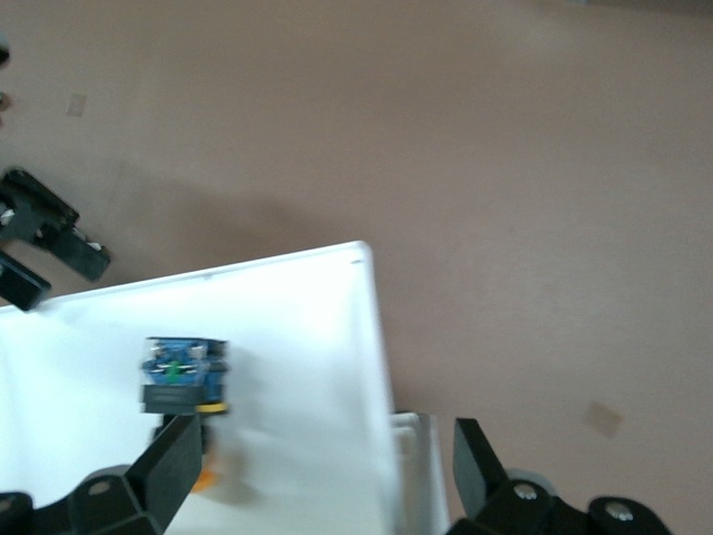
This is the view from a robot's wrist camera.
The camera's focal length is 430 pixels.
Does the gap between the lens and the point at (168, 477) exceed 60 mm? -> yes
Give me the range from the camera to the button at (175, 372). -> 230 mm, roughly.
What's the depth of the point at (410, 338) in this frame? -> It's roughly 445 mm from the lens.
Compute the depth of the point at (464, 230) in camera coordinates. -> Close to 451 mm.
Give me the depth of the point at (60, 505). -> That's 104 mm.
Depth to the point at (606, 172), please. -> Roughly 436 mm from the viewpoint.
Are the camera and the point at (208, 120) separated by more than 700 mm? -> no
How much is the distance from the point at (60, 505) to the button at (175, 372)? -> It's about 129 mm.
